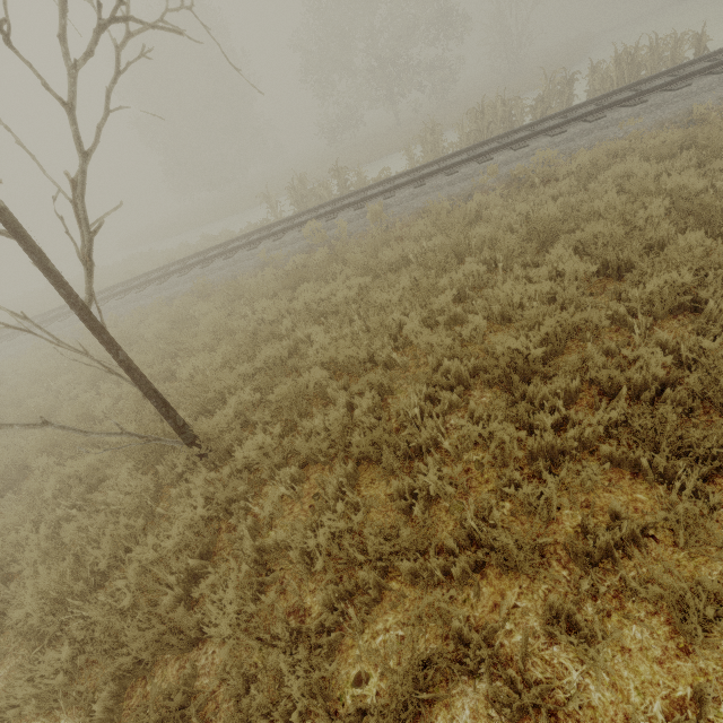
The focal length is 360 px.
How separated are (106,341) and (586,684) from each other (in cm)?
524

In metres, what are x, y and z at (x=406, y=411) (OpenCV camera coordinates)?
(0.55, 0.62, 4.47)

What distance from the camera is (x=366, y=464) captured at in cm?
431

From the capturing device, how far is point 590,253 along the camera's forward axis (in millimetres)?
5480

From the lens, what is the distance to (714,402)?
3238 millimetres

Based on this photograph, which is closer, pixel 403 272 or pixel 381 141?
pixel 403 272

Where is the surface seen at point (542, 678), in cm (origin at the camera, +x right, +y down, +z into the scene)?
(120, 210, 239)

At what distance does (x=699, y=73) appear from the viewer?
9500 mm

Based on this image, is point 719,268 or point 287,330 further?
point 287,330

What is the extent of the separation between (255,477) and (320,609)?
2.01 m

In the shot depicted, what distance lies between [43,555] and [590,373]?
6765 millimetres

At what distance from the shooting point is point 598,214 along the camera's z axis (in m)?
6.39

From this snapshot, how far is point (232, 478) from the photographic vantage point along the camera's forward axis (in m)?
4.21

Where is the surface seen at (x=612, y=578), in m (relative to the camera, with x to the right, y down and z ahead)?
(1.85, 1.60, 2.67)

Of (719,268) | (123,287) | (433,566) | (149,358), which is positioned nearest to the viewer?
(433,566)

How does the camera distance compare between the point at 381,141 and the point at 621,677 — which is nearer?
the point at 621,677

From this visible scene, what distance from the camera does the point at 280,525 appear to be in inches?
160

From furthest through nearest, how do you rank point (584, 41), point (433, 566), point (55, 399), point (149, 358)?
1. point (584, 41)
2. point (55, 399)
3. point (149, 358)
4. point (433, 566)

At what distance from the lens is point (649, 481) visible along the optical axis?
10.0 ft

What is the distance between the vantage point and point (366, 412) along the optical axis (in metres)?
4.65

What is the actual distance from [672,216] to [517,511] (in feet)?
16.9
